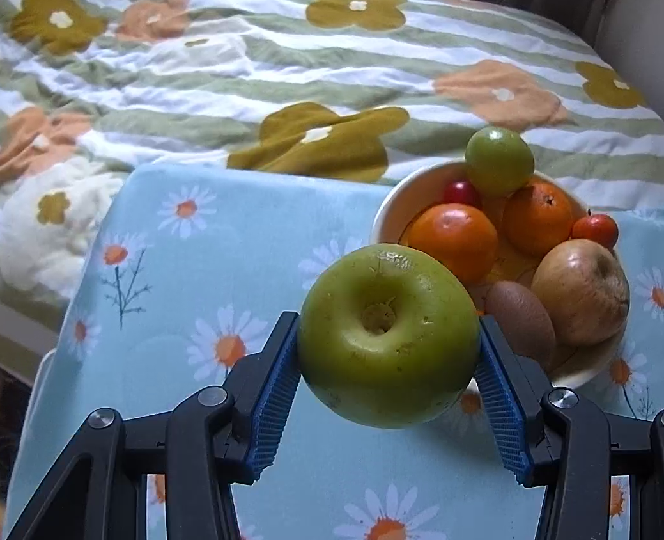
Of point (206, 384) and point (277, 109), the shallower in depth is point (206, 384).
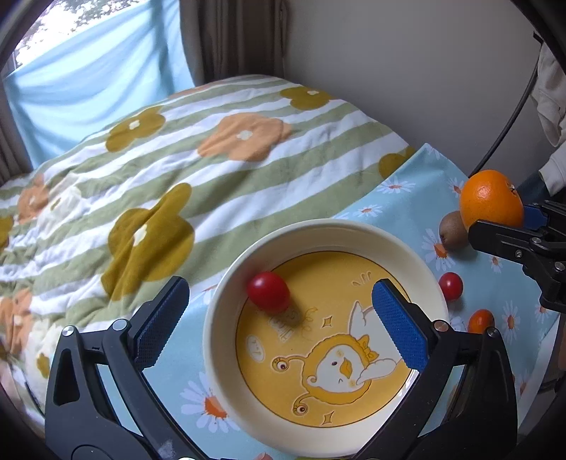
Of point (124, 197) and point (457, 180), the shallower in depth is point (457, 180).
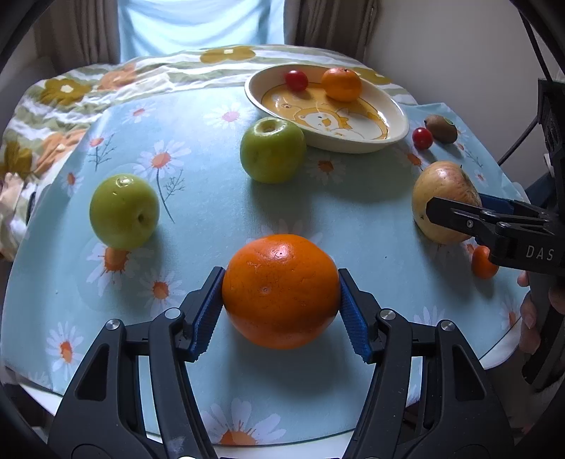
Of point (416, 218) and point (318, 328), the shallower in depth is point (318, 328).
